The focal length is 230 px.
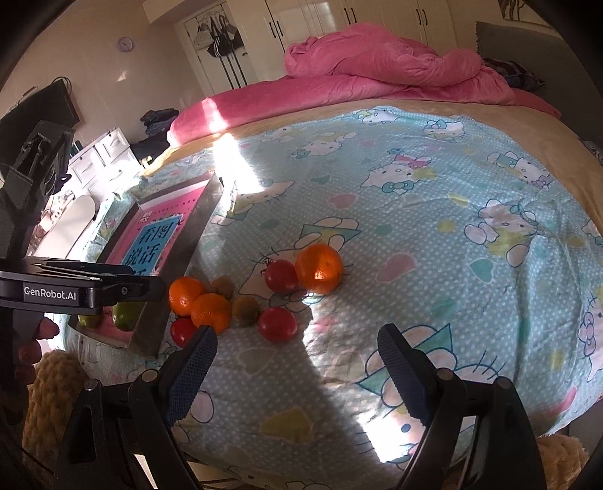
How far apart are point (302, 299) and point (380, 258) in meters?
0.08

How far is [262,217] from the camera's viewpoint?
291mm

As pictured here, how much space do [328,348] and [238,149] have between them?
503mm

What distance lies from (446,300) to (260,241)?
200 millimetres

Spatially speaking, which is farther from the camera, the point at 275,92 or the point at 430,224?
the point at 275,92

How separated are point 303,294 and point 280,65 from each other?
9.122ft

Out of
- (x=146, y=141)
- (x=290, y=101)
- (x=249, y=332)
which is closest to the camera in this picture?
(x=249, y=332)

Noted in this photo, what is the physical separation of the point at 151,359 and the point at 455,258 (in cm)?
31.8

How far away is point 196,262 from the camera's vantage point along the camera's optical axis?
10.62 inches

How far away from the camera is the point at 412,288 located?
16.7 centimetres

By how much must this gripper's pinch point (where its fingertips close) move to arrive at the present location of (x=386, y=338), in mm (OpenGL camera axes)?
(40, 1, 29)

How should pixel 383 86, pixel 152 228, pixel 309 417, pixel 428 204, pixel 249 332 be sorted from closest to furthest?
pixel 309 417
pixel 249 332
pixel 428 204
pixel 152 228
pixel 383 86

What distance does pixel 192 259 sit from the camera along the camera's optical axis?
0.28m

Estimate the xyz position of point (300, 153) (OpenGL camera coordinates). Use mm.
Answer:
(4, 204, -391)

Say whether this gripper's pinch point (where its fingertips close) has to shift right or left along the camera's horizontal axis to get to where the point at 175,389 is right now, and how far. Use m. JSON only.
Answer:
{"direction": "left", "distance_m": 0.046}

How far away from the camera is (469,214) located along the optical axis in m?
0.20

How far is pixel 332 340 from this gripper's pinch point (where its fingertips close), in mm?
46

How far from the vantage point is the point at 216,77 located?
2343mm

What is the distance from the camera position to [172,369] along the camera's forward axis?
7.3 cm

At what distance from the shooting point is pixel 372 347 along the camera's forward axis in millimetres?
148

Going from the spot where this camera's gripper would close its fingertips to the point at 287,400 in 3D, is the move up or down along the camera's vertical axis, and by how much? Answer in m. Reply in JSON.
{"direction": "down", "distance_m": 0.059}

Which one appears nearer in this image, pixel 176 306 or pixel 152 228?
pixel 176 306

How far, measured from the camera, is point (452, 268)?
0.17 meters

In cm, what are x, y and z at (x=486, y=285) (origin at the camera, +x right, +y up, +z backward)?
(15.5, -1.7, -14.4)

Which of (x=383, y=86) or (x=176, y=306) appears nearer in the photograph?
(x=176, y=306)

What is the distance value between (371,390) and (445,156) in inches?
13.37

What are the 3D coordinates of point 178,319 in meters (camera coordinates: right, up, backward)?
(-0.117, -0.054, -0.200)
